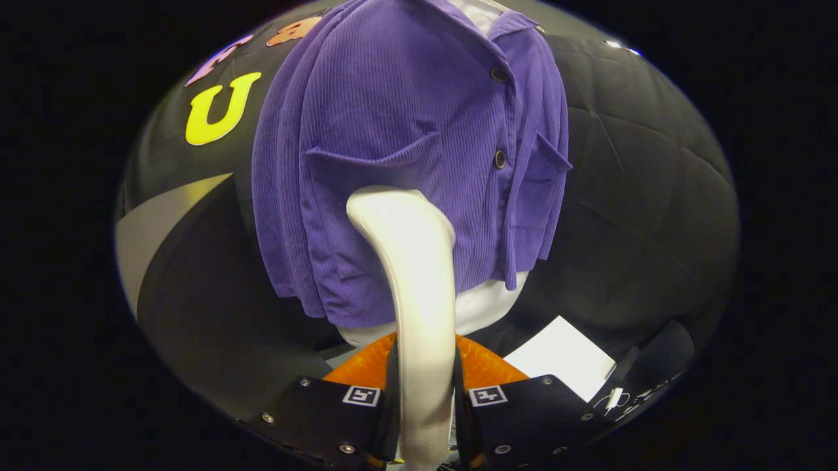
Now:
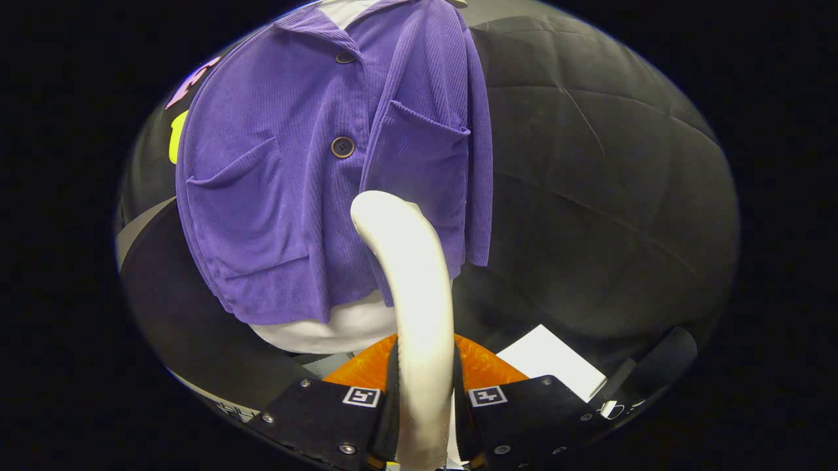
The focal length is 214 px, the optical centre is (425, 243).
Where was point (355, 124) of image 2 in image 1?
[509, 142]
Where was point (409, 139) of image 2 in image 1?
[539, 163]
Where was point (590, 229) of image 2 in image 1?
[606, 235]
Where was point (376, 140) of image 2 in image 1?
[526, 161]
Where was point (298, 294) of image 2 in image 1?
hidden
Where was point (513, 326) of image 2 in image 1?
[531, 319]
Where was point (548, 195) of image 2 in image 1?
[573, 204]
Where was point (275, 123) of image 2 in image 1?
[439, 119]
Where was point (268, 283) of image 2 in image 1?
hidden
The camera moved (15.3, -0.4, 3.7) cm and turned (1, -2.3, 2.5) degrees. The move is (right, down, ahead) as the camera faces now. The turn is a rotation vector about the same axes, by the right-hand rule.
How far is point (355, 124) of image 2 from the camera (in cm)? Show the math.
In image 1: (509, 142)
Lens distortion: too large to triangulate
Depth by eye ~ 15.5 cm
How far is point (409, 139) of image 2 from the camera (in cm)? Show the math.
In image 1: (539, 163)
Lens distortion: too large to triangulate
Depth by eye ~ 17.2 cm
